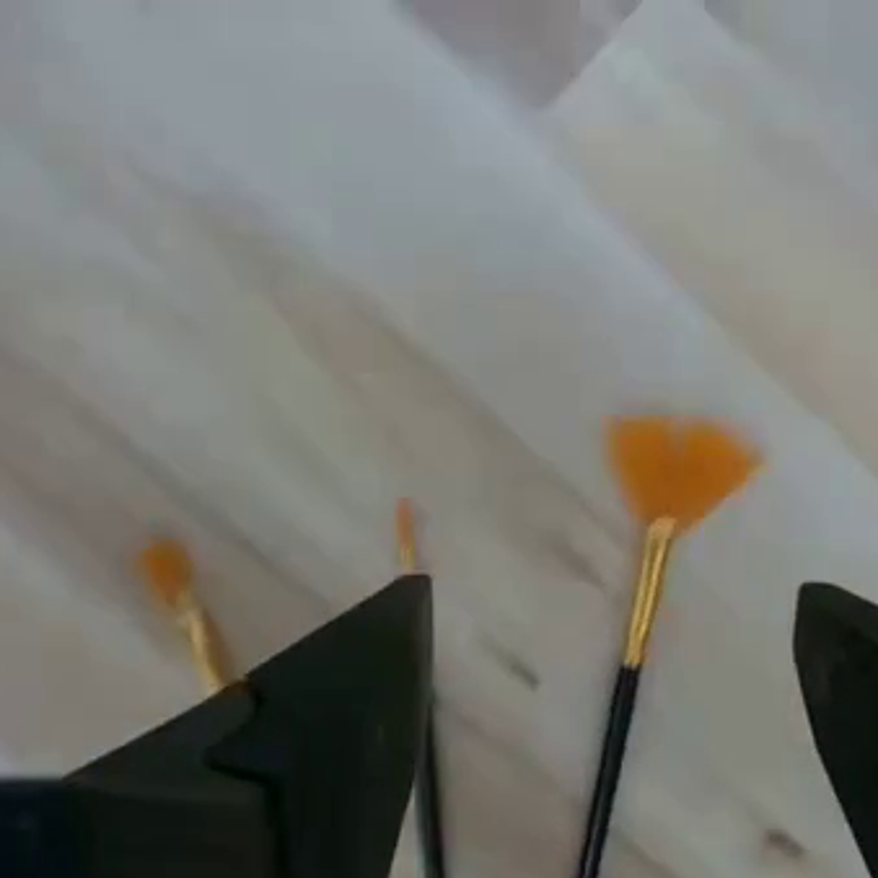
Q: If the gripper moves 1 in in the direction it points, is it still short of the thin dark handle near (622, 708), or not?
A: yes
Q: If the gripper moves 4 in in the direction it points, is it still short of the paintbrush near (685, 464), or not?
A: no
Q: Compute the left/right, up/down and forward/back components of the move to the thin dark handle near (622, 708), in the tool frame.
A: right: 0.7 cm, down: 5.8 cm, forward: 6.0 cm
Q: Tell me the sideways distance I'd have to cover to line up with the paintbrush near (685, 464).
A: right: 1.9 cm
